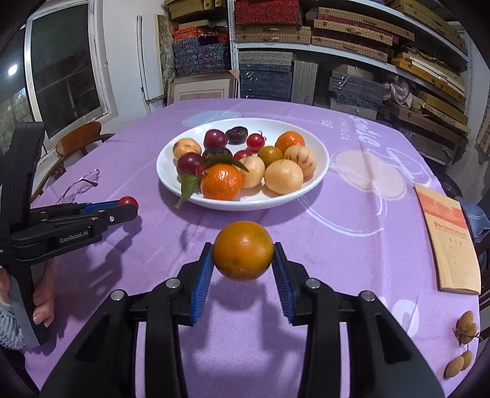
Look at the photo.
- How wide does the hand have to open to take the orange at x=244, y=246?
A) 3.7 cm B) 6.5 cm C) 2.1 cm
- A
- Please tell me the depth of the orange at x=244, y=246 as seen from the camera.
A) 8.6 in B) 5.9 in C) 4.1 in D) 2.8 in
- C
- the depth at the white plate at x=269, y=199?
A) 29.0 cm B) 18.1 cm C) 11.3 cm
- B
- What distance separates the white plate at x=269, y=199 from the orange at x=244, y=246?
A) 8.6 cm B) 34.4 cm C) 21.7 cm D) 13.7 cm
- A
